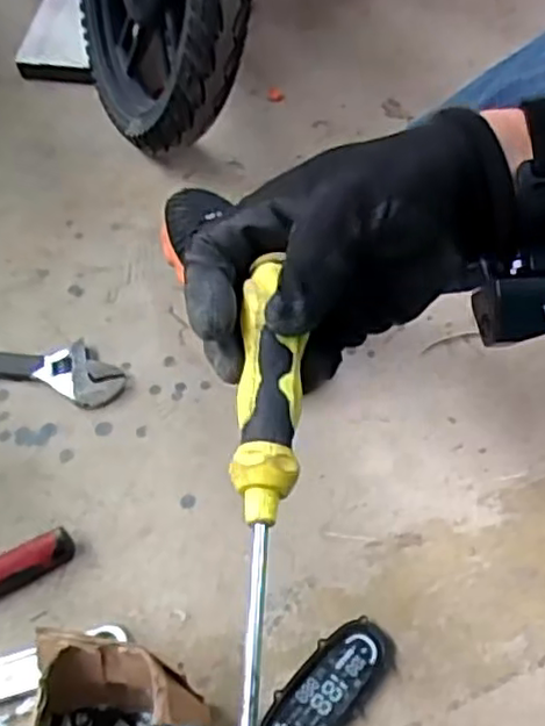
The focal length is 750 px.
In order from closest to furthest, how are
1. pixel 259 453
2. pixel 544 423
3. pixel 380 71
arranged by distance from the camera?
pixel 259 453
pixel 544 423
pixel 380 71

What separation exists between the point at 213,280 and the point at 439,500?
0.43 meters

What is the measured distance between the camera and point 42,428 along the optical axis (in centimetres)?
77.2

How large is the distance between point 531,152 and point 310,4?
0.93 meters

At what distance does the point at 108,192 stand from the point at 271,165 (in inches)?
8.03

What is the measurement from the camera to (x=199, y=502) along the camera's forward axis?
70.4 centimetres

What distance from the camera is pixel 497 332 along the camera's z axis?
1.122ft

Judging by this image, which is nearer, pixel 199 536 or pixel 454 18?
pixel 199 536

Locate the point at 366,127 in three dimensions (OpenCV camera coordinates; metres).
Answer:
(0.130, -0.317, 1.033)

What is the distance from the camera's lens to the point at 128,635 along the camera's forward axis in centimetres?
63.6

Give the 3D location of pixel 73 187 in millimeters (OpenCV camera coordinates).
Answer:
(-229, -203, 939)

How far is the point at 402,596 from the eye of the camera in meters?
0.64

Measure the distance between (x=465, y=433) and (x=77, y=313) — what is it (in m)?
0.44

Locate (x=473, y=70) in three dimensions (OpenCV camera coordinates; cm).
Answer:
(29.8, -42.9, 110.8)

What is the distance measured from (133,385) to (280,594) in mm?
273

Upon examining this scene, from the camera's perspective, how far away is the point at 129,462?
0.74 m

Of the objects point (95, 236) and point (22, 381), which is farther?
point (95, 236)

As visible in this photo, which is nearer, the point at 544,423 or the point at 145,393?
the point at 544,423

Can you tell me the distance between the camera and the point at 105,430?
0.76 meters

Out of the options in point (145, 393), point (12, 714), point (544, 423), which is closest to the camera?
point (12, 714)

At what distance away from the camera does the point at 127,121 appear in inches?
37.47

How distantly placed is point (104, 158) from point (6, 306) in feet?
0.77

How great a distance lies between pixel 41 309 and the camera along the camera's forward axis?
0.86 m
